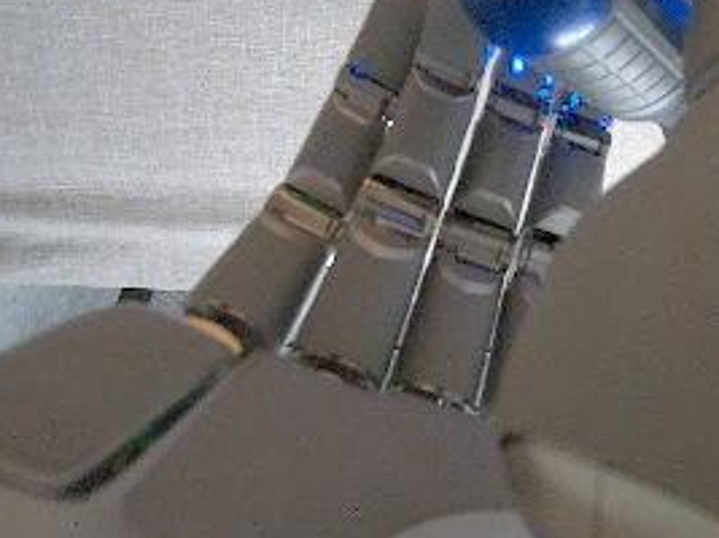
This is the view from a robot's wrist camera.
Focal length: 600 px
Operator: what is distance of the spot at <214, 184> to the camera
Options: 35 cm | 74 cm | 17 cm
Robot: 74 cm
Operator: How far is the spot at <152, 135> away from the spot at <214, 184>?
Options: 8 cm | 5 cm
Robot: 8 cm
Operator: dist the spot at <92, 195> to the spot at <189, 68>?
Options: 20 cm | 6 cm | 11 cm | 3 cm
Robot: 20 cm
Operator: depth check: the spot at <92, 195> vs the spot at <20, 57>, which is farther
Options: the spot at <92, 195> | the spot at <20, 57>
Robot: the spot at <92, 195>
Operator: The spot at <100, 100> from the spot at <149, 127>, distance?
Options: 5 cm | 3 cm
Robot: 5 cm
